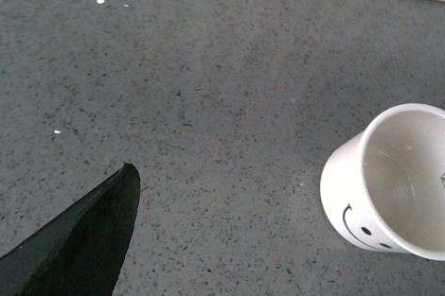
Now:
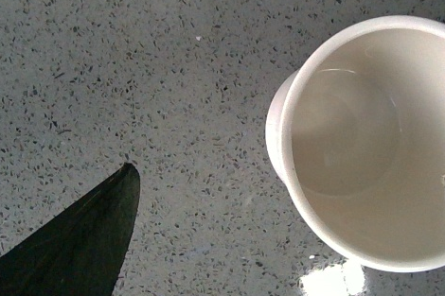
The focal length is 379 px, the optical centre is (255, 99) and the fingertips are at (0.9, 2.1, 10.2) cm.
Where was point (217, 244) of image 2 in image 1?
[263, 244]
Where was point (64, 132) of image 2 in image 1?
[187, 126]
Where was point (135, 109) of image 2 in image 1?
[238, 128]
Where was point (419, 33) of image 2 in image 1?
[433, 116]
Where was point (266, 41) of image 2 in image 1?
[335, 117]
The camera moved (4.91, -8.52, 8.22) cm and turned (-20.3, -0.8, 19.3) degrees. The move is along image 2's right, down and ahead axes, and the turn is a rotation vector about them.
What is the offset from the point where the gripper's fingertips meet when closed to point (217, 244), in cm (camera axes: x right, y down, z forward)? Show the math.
Match in image 1: (263, 244)
Lens distortion: small
Corrected for the turn = (263, 244) rotated by (20.3, 0.8, -19.3) degrees = (290, 95)
Parallax in y = 95 - 244 = -149 px
Pixels from centre = 95 - 99 = -4 px
Depth = (focal length * move down - pixels from centre * move ahead) / parallax = (379 * (-8.52) - (-4) * 8.22) / (-149) = (-3229.08 - (-32.88)) / (-149) = -3196.2 / (-149) = 21.5 cm
Right of the camera = (x - centre x) * depth / focal length = (217 - 255) * 21.5 / 379 = -2.2 cm
Down from the camera = (y - centre y) * depth / focal length = (244 - 99) * 21.5 / 379 = 8.2 cm
Offset = (right, down, depth) - fingertips = (-2.2, 8.2, 21.5) - (0.9, 2.1, 10.2) = (-3.1, 6.1, 11.3) cm
Is that point where the fingertips would close? no
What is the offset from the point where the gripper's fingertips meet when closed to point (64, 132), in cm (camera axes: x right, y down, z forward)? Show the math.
Match in image 1: (187, 126)
Lens distortion: small
Corrected for the turn = (187, 126) rotated by (20.3, 0.8, -19.3) degrees = (181, 13)
Parallax in y = 13 - 132 = -119 px
Pixels from centre = 13 - 99 = -86 px
Depth = (focal length * move down - pixels from centre * move ahead) / parallax = (379 * (-8.52) - (-86) * 8.22) / (-119) = (-3229.08 - (-706.92)) / (-119) = -2522.16 / (-119) = 21.2 cm
Right of the camera = (x - centre x) * depth / focal length = (64 - 255) * 21.2 / 379 = -10.7 cm
Down from the camera = (y - centre y) * depth / focal length = (132 - 99) * 21.2 / 379 = 1.8 cm
Offset = (right, down, depth) - fingertips = (-10.7, 1.8, 21.2) - (0.9, 2.1, 10.2) = (-11.6, -0.3, 11.0) cm
Is that point where the fingertips would close? no
